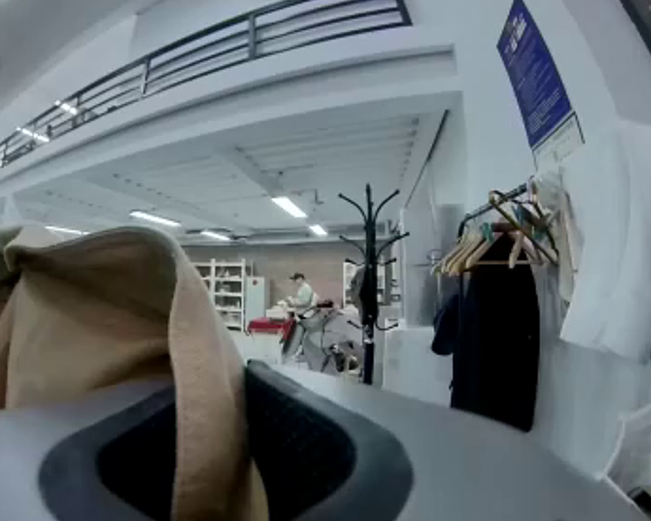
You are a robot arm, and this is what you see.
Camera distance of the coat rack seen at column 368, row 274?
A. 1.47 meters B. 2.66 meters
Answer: A. 1.47 meters
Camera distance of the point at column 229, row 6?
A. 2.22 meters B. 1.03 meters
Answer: A. 2.22 meters
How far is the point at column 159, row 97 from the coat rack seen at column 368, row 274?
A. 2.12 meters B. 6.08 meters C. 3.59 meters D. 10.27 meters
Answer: A. 2.12 meters
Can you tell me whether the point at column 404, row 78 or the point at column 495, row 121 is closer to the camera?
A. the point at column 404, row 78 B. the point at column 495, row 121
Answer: B. the point at column 495, row 121
